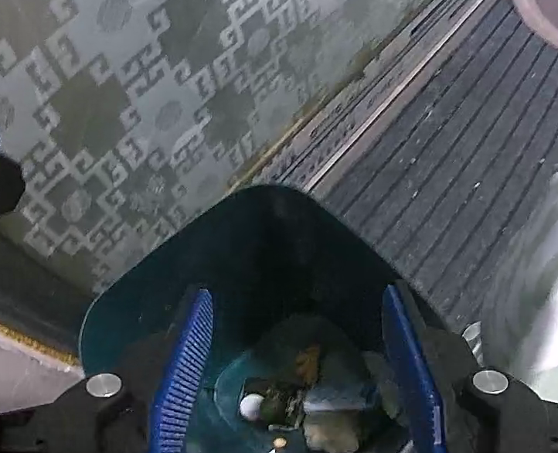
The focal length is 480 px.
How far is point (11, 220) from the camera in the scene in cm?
32.9

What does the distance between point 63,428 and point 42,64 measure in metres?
0.28

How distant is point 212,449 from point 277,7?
19.32 inches

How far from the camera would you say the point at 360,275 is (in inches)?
14.83

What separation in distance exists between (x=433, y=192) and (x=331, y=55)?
254 millimetres

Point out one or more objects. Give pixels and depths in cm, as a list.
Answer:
- teal trash bin (253, 250): 43.4 cm

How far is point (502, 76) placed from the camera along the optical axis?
726 millimetres

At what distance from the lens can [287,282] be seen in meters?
0.51

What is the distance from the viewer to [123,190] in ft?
1.35

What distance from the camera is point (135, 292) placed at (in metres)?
0.37

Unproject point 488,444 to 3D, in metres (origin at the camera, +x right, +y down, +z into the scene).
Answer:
(0.033, 0.036, 0.066)

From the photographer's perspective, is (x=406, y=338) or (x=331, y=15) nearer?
(x=406, y=338)

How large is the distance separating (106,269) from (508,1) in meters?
0.89

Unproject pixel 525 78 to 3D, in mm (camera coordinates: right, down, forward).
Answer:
(432, -249, 719)

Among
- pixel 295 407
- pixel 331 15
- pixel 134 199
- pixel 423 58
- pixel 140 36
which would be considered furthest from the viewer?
pixel 423 58

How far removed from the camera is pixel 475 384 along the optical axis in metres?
0.08

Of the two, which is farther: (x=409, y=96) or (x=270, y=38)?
(x=409, y=96)

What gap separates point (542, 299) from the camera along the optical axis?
0.510 feet
